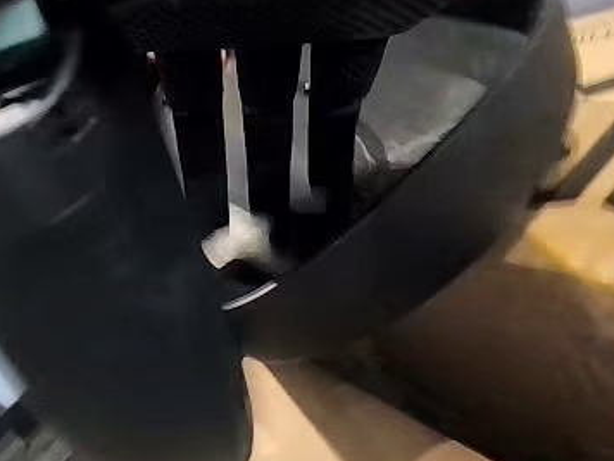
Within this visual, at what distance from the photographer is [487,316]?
16.7cm

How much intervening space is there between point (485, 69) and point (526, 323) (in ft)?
0.228

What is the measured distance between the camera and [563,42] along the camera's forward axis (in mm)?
121

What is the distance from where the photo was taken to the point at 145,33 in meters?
0.060

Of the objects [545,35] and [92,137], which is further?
[545,35]

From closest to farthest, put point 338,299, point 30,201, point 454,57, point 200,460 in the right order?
point 30,201 < point 200,460 < point 338,299 < point 454,57

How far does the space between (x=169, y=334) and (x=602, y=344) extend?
0.392 feet

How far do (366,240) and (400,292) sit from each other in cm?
1.9

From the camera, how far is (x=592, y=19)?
22.4cm

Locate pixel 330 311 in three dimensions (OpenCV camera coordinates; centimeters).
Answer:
(0.4, 1.6, 10.4)

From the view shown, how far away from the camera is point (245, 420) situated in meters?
0.074

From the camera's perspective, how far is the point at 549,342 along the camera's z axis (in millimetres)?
155

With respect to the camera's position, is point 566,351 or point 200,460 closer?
point 200,460

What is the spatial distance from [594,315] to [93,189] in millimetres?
127

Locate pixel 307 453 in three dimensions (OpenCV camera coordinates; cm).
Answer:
(0.0, 7.6, 18.2)

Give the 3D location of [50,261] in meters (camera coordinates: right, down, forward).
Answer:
(-0.026, 0.003, 0.050)

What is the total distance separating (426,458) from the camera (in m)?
0.166

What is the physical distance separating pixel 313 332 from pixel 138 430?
0.155ft

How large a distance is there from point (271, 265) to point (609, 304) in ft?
0.260

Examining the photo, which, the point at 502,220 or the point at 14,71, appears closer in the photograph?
the point at 14,71

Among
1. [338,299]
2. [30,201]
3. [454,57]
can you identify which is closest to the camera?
[30,201]

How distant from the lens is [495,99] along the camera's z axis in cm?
10.4

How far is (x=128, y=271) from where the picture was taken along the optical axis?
5.5cm
